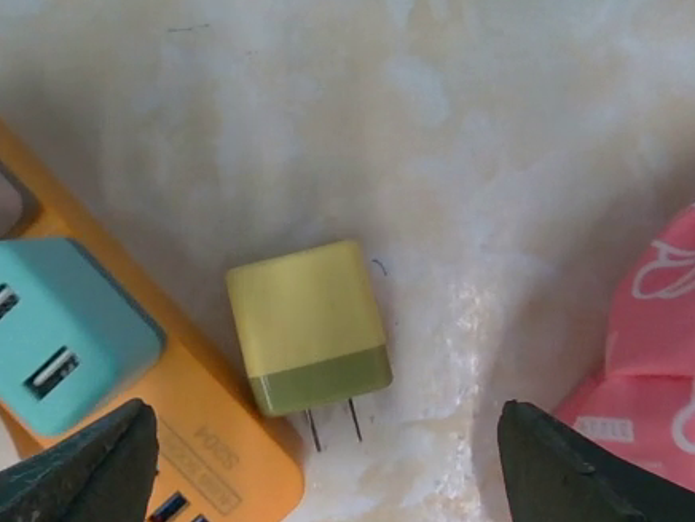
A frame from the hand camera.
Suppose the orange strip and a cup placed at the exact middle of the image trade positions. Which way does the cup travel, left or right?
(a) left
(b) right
a
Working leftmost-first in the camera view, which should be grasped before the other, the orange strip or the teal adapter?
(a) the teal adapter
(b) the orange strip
a
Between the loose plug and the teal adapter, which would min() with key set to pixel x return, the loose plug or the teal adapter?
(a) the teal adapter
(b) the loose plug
a
